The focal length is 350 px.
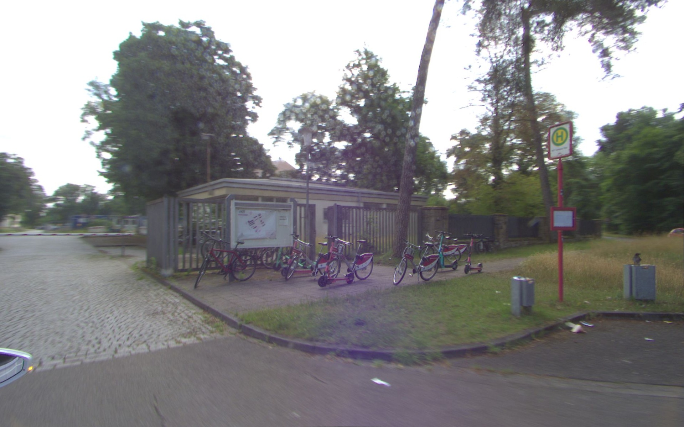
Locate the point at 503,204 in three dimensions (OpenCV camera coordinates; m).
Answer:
(12.43, -1.14, 26.92)

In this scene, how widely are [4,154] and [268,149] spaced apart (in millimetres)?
82669

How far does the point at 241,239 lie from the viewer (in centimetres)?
946

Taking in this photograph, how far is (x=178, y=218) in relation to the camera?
400 inches

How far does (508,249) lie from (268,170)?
2245 centimetres

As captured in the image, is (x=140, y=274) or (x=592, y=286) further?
(x=140, y=274)

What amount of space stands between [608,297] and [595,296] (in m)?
0.22

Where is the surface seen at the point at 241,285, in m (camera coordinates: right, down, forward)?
(-2.49, 1.54, 8.61)

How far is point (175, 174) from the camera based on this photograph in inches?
1223

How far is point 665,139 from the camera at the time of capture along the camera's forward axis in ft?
137

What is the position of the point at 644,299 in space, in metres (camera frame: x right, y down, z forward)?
(5.55, 1.40, 6.43)

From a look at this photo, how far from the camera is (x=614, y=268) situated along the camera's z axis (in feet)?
30.3

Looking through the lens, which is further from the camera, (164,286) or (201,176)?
(201,176)

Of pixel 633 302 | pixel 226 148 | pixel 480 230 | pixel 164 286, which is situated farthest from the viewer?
pixel 226 148

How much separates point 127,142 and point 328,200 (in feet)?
47.9

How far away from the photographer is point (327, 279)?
8.30 m

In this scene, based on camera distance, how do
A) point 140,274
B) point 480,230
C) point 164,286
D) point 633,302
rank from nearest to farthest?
point 633,302
point 164,286
point 140,274
point 480,230

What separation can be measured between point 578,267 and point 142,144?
3165cm

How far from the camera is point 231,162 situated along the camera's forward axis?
104 feet

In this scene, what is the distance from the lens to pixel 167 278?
9.63 meters

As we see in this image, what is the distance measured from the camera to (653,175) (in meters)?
45.5

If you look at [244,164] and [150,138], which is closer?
[150,138]

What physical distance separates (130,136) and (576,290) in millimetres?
28184
